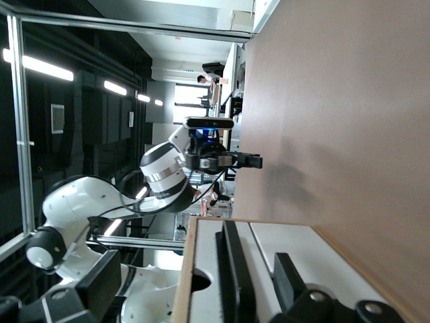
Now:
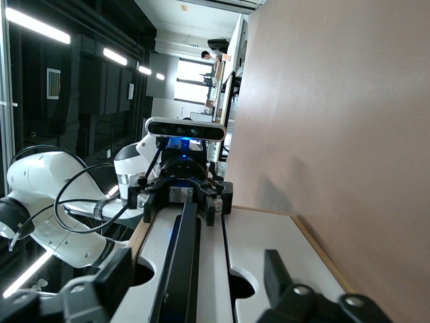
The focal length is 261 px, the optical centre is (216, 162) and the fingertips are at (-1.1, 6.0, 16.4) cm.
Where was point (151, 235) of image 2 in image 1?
[199, 249]
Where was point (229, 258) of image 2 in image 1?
[267, 263]
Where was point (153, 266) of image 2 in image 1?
[209, 275]
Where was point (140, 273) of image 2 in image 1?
[197, 282]
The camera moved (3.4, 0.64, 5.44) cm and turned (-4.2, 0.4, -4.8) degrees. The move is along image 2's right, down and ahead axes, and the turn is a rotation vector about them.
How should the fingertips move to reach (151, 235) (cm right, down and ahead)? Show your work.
Same point in image 1: (199, 249)
Lens distortion: small
Without the rotation = (199, 249) rotated by (4.2, -0.4, 4.8) degrees = (191, 227)
Parallax in x = 191 - 151 = 40 px
Pixels from centre = 191 - 216 = -25 px
Depth = (focal length * move right - pixels from centre * move ahead) / parallax = (261 * 3.4 - (-25) * 5.44) / 40 = (887.4 - (-136)) / 40 = 1023.4 / 40 = 25.6 cm
Right of the camera = (x - centre x) * depth / focal length = (151 - 216) * 25.6 / 261 = -6.4 cm
Down from the camera = (y - centre y) * depth / focal length = (235 - 162) * 25.6 / 261 = 7.2 cm
Offset = (right, down, depth) - fingertips = (-6.4, 7.2, 25.6) - (-1.1, 6.0, 16.4) = (-5.3, 1.2, 9.2) cm
Between the fingers? no
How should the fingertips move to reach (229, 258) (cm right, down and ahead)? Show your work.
Same point in image 1: (267, 263)
Lens distortion: small
Without the rotation = (267, 263) rotated by (4.2, -0.4, 4.8) degrees = (256, 245)
Parallax in x = 256 - 229 = 27 px
Pixels from centre = 256 - 216 = 40 px
Depth = (focal length * move right - pixels from centre * move ahead) / parallax = (261 * 3.4 - 40 * 5.44) / 27 = (887.4 - 217.6) / 27 = 669.8 / 27 = 24.8 cm
Right of the camera = (x - centre x) * depth / focal length = (229 - 216) * 24.8 / 261 = 1.2 cm
Down from the camera = (y - centre y) * depth / focal length = (258 - 162) * 24.8 / 261 = 9.1 cm
Offset = (right, down, depth) - fingertips = (1.2, 9.1, 24.8) - (-1.1, 6.0, 16.4) = (2.3, 3.1, 8.4) cm
Between the fingers? no
